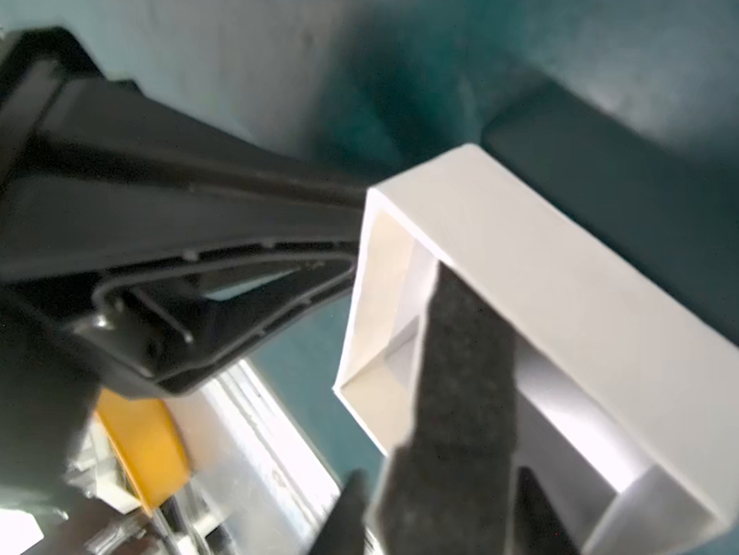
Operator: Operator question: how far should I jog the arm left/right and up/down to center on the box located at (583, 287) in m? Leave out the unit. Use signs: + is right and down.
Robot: [+0.027, -0.041]
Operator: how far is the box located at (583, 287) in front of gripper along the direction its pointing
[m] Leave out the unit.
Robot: 0.010
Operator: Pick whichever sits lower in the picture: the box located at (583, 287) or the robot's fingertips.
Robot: the robot's fingertips
